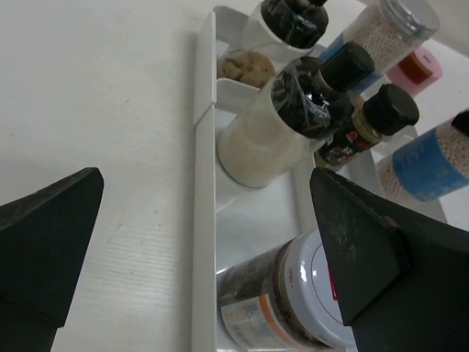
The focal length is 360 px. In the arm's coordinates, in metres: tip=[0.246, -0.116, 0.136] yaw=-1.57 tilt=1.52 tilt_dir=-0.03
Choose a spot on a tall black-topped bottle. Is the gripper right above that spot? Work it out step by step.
Tall black-topped bottle: pixel (299, 108)
Spot straight below the gripper: (126, 260)
Gap right in the picture ≈ 0.073 m
Gap up in the picture ≈ 0.077 m
Picture right, in the arm's axes = (cos(yaw), sin(yaw)) = (cos(-1.57), sin(-1.57)) = (0.001, -1.000)
Picture up, in the arm's axes = (-sin(yaw), cos(yaw)) = (1.000, 0.001)
Move = gap right × picture right + gap up × picture up = 0.073 × (0.001, -1.000) + 0.077 × (1.000, 0.001) = (0.077, -0.073) m
Target = tip + move = (0.246, -0.116) + (0.077, -0.073) = (0.323, -0.189) m
Length of the move = √(0.077² + (-0.073)²) = 0.106 m
Lined up (within 0.02 m)? 0.106 ≥ 0.02, so no
